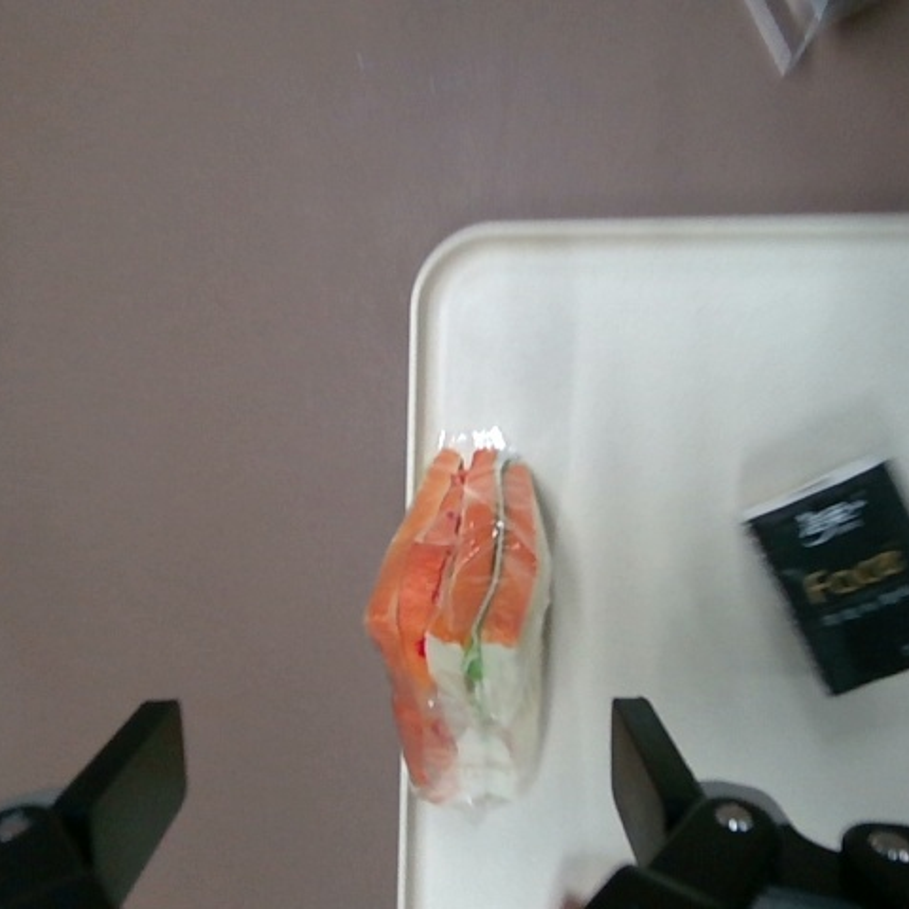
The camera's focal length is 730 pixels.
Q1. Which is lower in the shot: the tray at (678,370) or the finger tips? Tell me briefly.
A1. In the shot, the finger tips appear lower than the tray at (678,370).

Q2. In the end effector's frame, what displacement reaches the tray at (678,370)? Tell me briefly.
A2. Roughly 10.0 cm to the right, 6.9 cm up and 14.5 cm forward.

